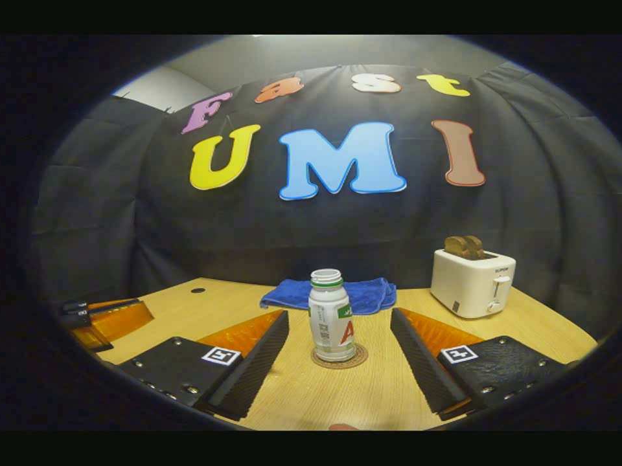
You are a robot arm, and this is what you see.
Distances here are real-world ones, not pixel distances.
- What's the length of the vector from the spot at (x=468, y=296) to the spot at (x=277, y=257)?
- 54.4 centimetres.
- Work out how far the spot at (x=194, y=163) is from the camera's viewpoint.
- 73.9 centimetres.
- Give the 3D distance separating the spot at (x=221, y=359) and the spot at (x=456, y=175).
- 65.5 centimetres.
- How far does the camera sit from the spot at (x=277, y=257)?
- 66.7 centimetres.
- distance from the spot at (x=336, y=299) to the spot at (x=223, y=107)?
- 95.8 centimetres.
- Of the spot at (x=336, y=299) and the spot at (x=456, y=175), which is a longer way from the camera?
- The spot at (x=456, y=175).
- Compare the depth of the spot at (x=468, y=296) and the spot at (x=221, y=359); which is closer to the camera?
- The spot at (x=221, y=359).
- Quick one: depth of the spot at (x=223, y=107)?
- 71.6 centimetres.
